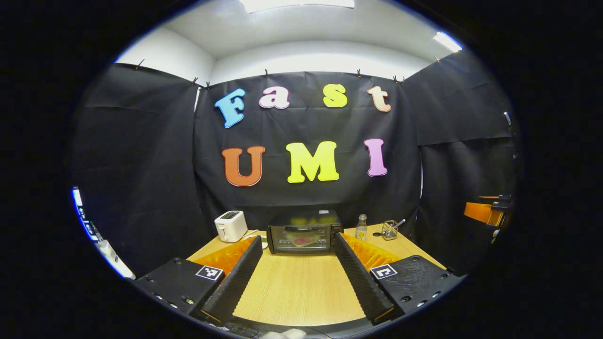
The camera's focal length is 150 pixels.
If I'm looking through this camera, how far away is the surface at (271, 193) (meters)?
0.953
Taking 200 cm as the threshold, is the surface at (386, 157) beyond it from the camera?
No
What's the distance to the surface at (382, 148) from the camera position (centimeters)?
92.4
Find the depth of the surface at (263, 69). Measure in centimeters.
97.0
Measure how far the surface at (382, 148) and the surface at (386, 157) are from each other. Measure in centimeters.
7.6
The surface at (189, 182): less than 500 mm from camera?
No
